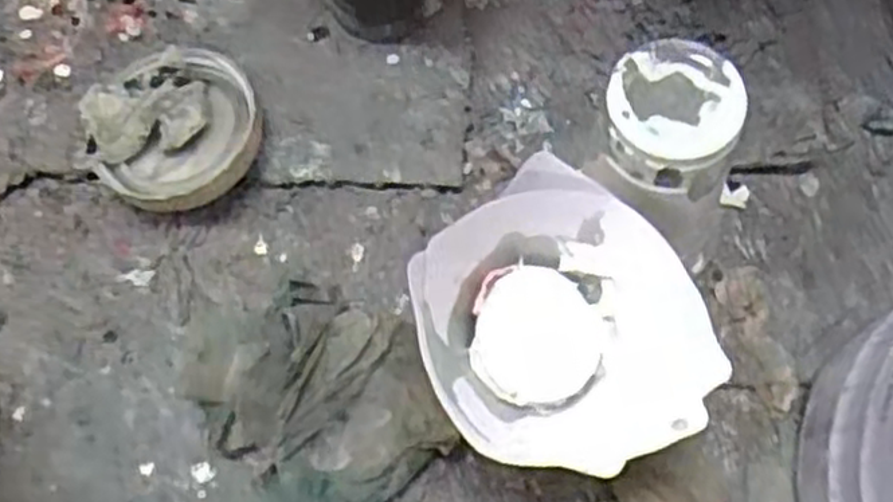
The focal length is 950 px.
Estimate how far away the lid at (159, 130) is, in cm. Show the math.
Opposite edges: (80, 120), (263, 120)
Actual span: about 11.0 cm
Span in pixels = 263 - 80 = 183 px
Depth = focal length * actual span / span in pixels = 950 * 11.0 / 183 = 57.1 cm
